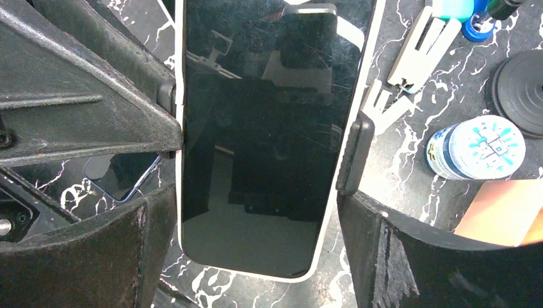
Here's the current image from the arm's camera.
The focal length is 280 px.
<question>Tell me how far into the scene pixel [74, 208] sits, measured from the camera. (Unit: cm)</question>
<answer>About 35.6 centimeters from the camera.</answer>
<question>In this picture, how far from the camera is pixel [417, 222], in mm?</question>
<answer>Depth: 91 millimeters.</answer>
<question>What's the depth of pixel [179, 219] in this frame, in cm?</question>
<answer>Depth: 13.4 centimeters.</answer>
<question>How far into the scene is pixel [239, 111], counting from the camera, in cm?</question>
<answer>Maybe 11.2 centimeters.</answer>
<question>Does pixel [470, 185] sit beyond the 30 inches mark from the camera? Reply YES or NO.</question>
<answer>NO</answer>
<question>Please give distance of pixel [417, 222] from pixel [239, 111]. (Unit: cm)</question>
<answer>7.6 centimeters or so.</answer>
